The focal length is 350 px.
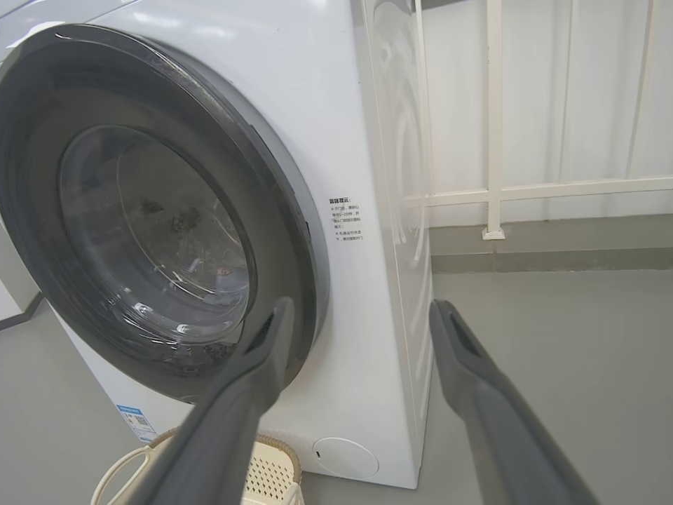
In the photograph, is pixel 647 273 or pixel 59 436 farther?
pixel 647 273

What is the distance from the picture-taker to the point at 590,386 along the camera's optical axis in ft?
2.004

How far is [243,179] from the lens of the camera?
314 millimetres

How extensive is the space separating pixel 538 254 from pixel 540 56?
53.7 cm

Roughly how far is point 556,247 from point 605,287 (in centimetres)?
16.1

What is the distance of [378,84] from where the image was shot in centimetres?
31.8

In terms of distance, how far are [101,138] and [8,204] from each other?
0.164 metres

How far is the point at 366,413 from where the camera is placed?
1.444 feet

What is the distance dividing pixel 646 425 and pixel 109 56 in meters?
0.860

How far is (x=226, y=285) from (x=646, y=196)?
1203 millimetres

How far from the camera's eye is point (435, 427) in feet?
1.956

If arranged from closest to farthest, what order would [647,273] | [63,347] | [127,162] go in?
[127,162] → [647,273] → [63,347]

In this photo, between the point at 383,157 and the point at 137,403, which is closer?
the point at 383,157

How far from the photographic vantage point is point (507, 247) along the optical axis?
1.013m

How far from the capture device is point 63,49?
316 millimetres

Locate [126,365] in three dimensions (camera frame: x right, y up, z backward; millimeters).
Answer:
(-305, -164, -508)

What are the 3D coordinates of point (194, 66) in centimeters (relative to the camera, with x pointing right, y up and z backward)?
(-12.4, 16.4, -30.4)

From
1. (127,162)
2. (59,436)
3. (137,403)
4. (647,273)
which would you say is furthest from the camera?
(647,273)

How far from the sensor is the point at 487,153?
3.266 ft

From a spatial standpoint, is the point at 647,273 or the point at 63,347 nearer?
the point at 647,273

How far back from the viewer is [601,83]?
0.844 meters

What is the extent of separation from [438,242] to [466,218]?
0.129 meters

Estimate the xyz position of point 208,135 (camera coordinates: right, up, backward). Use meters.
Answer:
(-0.113, 0.104, -0.308)
